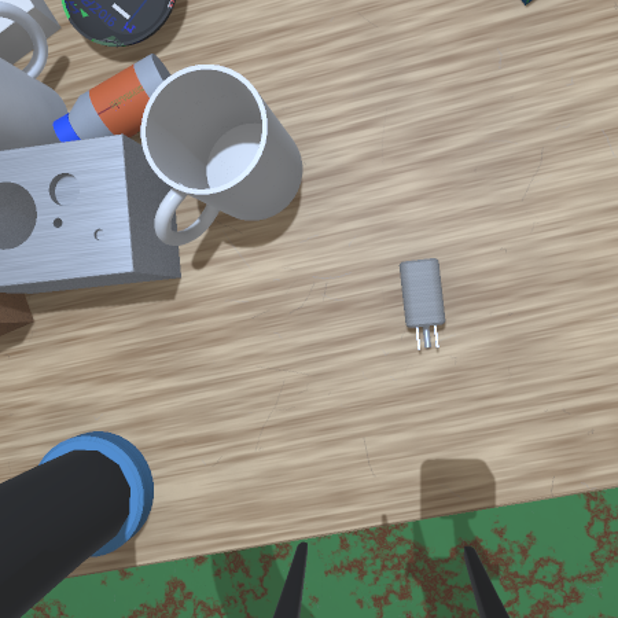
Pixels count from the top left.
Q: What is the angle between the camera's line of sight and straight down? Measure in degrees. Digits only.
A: 10
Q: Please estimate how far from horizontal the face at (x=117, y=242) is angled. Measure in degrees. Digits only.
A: 0
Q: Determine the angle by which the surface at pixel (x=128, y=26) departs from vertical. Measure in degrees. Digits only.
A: 88
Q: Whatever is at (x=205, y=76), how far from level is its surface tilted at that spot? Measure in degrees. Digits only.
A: 89
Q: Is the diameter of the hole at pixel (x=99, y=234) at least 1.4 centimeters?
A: no
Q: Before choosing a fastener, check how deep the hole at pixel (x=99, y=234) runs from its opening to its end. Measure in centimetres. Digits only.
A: 0.3
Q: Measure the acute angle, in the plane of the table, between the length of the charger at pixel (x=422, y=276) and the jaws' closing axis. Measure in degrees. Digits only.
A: 83
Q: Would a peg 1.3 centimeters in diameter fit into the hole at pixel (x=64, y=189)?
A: yes
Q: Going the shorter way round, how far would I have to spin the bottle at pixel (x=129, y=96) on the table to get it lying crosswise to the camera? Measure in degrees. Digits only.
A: 27
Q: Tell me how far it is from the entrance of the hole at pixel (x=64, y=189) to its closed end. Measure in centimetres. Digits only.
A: 0.7
